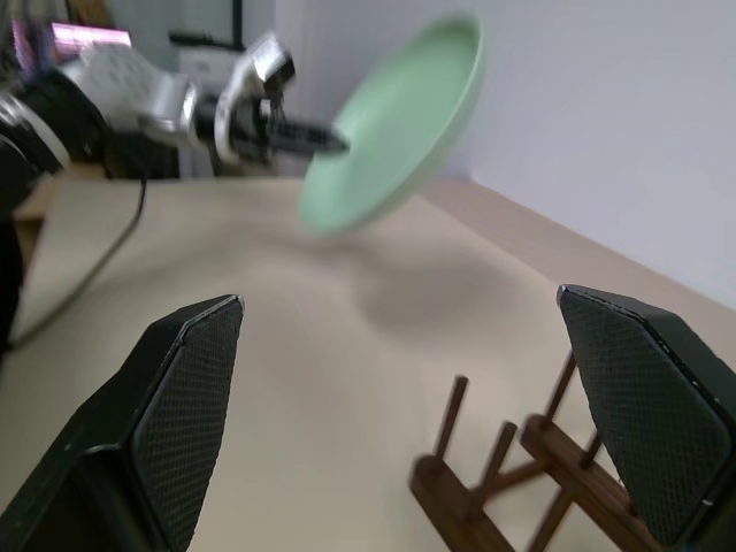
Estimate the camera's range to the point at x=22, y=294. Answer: ~0.429 m
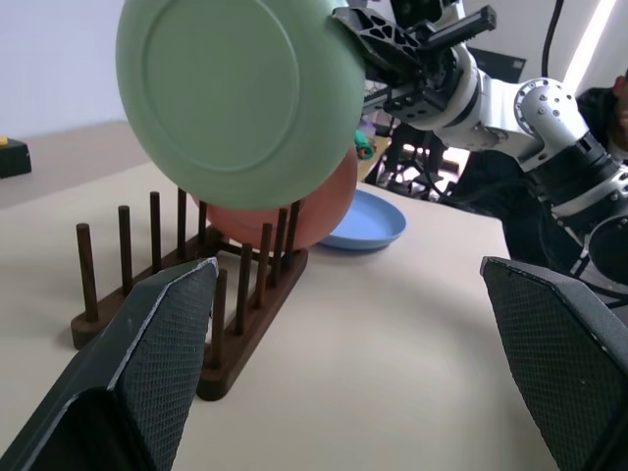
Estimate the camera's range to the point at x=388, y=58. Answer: ~0.234 m
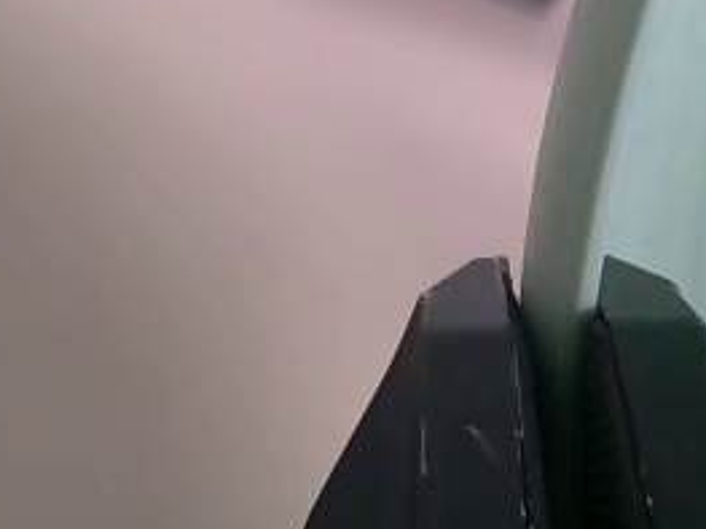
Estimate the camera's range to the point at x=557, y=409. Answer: ~0.081 m
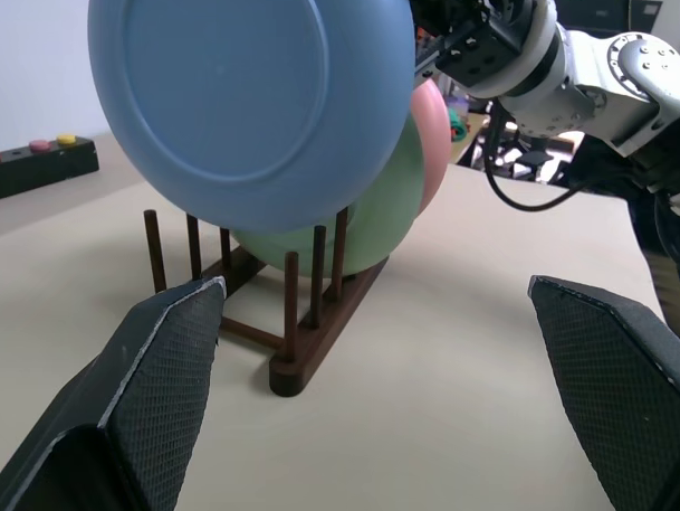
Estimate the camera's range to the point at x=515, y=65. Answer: ~0.249 m
